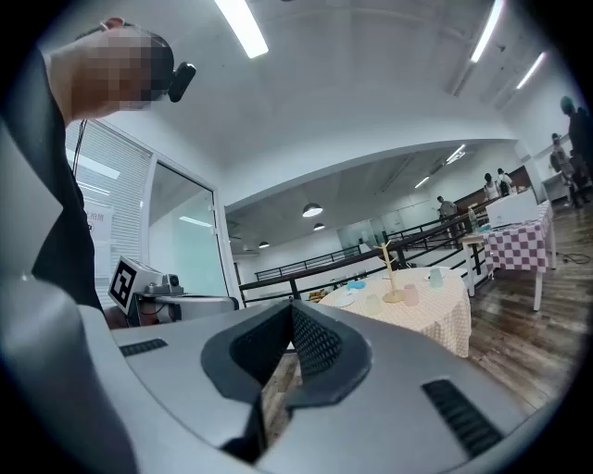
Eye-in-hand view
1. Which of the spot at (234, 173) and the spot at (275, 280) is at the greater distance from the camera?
the spot at (234, 173)
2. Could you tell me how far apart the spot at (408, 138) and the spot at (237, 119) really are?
8.9 ft
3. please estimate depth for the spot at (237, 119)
6.3 ft
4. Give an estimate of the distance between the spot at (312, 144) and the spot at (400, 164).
16.2 ft
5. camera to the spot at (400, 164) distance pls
14.4 ft
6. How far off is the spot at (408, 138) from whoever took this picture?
4.8 ft
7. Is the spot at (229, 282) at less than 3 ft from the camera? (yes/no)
no
